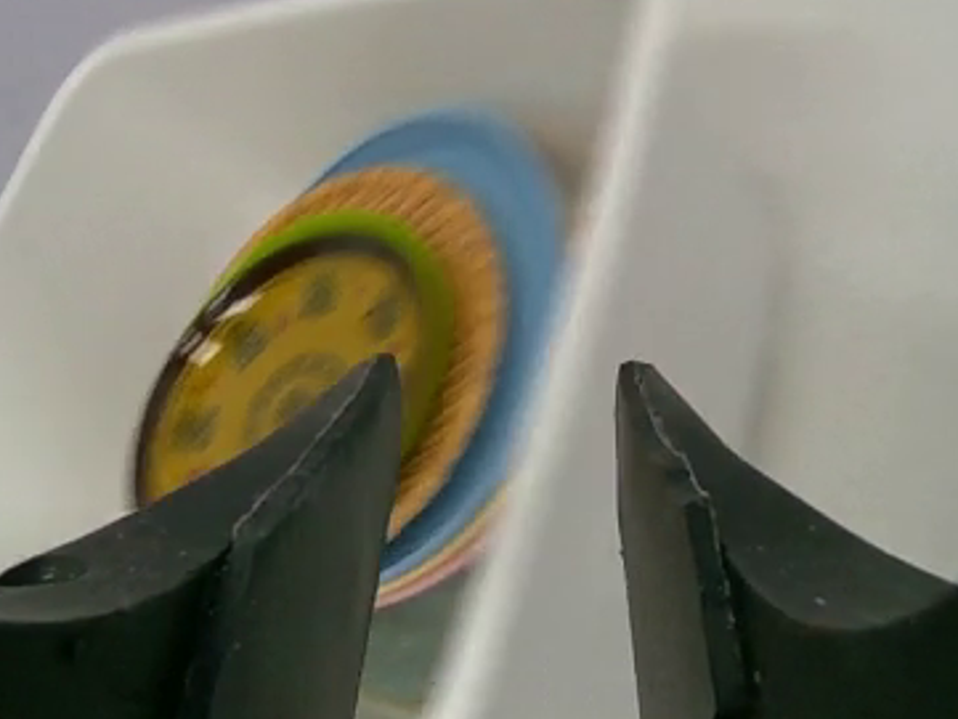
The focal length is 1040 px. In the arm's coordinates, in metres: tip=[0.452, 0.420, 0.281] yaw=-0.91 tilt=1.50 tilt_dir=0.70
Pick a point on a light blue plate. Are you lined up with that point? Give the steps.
Light blue plate: pixel (457, 144)
Going straight down, the gripper lands at: (950, 715)
Offset right in the picture: about -0.126 m
Offset up in the picture: about 0.212 m
Picture right, in the arm's axes = (cos(yaw), sin(yaw)) = (cos(-0.91), sin(-0.91)) = (0.614, -0.790)
Picture up, in the arm's axes = (-sin(yaw), cos(yaw)) = (0.790, 0.614)
Move = offset right * picture right + offset up * picture up = -0.126 * (0.614, -0.790) + 0.212 * (0.790, 0.614) = (0.090, 0.230) m
New position = tip + move = (0.452, 0.420) + (0.090, 0.230) = (0.542, 0.650) m
Distance to move = sqrt(0.090^2 + 0.230^2) = 0.247 m
Lined up (within 0.02 m)? 0.247 >= 0.02, so no
